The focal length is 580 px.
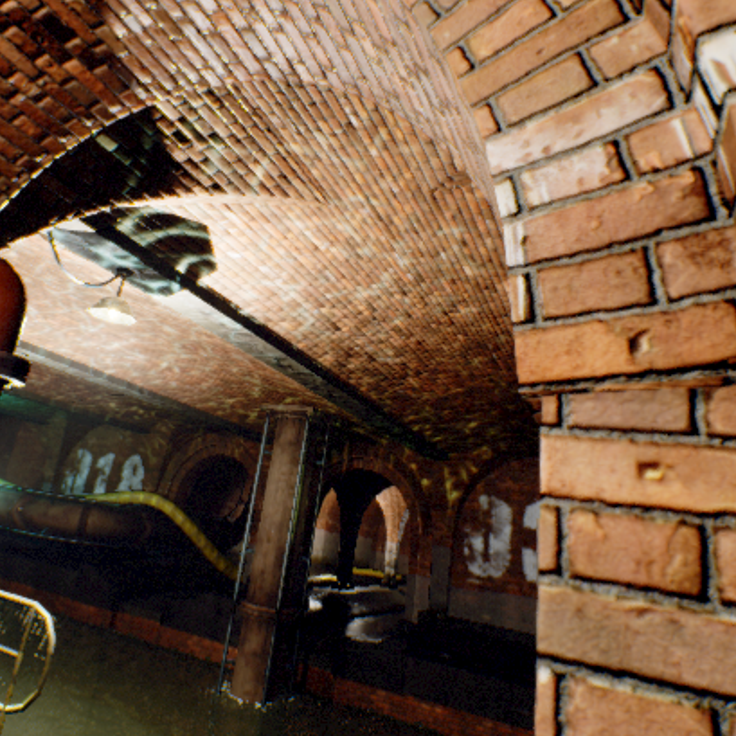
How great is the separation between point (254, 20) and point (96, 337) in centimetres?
857

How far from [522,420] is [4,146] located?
10443 millimetres

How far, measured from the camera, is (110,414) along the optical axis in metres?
17.0

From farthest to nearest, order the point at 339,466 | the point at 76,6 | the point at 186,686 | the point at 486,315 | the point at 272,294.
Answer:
the point at 339,466, the point at 186,686, the point at 486,315, the point at 272,294, the point at 76,6

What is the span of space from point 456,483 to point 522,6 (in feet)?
48.7

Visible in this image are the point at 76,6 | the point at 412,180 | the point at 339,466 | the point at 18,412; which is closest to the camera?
the point at 76,6

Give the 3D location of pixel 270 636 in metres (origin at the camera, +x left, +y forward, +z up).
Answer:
(2.06, 12.30, -5.46)

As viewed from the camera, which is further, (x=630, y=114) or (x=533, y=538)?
(x=533, y=538)

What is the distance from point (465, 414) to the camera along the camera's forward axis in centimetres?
1151

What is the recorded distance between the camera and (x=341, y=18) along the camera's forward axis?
163 centimetres

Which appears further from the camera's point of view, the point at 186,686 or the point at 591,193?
the point at 186,686

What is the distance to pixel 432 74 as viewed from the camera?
4.44 ft

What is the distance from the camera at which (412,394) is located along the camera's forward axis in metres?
10.1

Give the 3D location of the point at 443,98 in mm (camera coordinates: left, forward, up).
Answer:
(-185, 1402, 678)

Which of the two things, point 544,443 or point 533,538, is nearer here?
point 544,443

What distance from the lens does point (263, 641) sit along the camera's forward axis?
1226 cm

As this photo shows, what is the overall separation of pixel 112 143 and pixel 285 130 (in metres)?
1.16

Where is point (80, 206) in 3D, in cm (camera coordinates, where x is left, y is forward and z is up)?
(202, 378, 114)

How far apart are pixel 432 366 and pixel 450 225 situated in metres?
4.08

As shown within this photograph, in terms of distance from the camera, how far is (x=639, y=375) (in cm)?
77

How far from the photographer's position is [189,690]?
14.6 m

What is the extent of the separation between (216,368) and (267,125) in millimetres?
7556

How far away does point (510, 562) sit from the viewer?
14.9m
